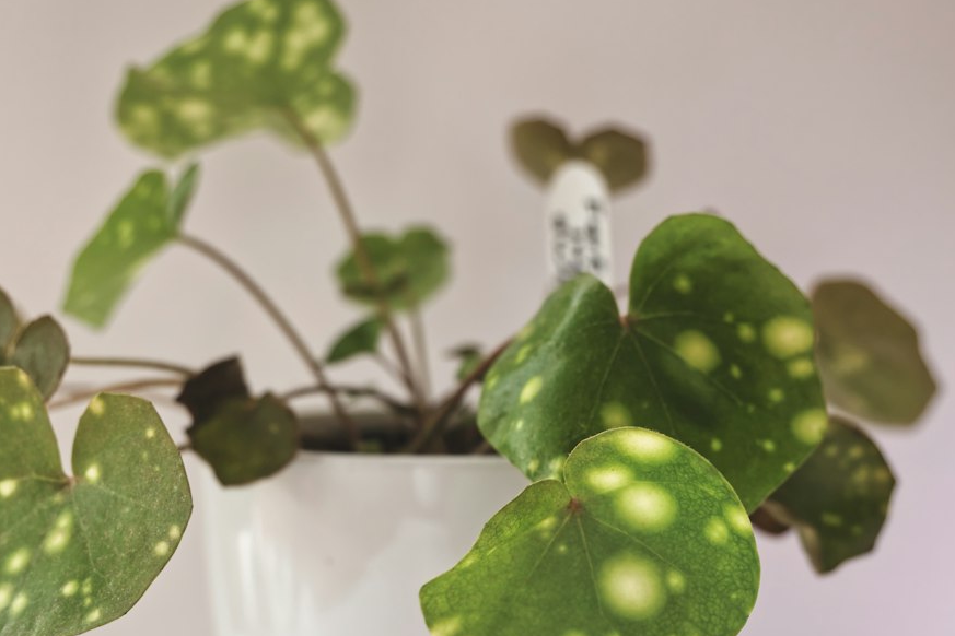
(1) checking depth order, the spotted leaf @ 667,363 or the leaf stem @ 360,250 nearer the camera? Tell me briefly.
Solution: the spotted leaf
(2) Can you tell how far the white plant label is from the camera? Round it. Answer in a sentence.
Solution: The white plant label sits about 48 centimetres away.
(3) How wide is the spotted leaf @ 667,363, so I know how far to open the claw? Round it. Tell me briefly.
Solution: Somewhere near 6 centimetres.
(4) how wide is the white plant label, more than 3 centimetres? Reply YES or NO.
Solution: NO
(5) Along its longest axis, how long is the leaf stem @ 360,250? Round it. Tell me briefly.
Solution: 9 centimetres or so.
